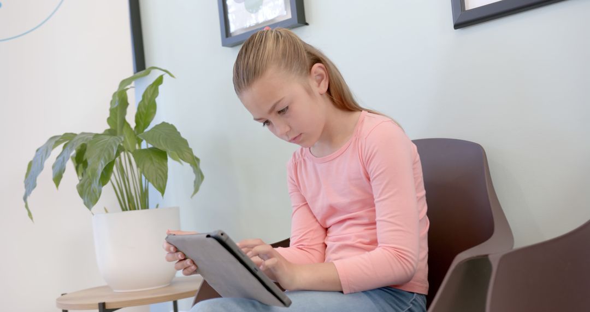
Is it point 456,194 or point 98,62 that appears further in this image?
point 98,62

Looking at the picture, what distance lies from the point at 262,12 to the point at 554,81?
0.95 m

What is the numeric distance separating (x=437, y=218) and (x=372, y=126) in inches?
12.8

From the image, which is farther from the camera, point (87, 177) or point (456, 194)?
point (87, 177)

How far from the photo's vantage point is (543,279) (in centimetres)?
91

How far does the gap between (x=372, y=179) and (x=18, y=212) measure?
4.66ft

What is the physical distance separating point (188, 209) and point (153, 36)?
28.2 inches

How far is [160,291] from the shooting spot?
1.68 metres

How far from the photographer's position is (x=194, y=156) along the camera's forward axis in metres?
1.75

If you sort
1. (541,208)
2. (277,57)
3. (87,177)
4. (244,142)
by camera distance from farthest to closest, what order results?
(244,142) > (87,177) > (541,208) > (277,57)

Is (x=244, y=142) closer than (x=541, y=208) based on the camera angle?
No

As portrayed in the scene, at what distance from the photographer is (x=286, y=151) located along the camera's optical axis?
184cm

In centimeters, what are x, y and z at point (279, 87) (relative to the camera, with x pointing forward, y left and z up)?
(111, 3, 14)

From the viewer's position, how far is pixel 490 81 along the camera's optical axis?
140 cm

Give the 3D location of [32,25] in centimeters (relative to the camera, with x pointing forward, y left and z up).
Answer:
(204, 96, 47)

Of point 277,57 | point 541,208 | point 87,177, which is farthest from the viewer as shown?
point 87,177

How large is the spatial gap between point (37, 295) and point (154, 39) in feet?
3.47

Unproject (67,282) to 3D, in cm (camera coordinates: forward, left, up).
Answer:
(202, 82, -46)

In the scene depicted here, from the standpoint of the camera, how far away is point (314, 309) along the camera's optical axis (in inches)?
37.2

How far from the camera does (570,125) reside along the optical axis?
1.29m

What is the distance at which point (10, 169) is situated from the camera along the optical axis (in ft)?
6.45

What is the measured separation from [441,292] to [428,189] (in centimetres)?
55

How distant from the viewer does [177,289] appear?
168 centimetres
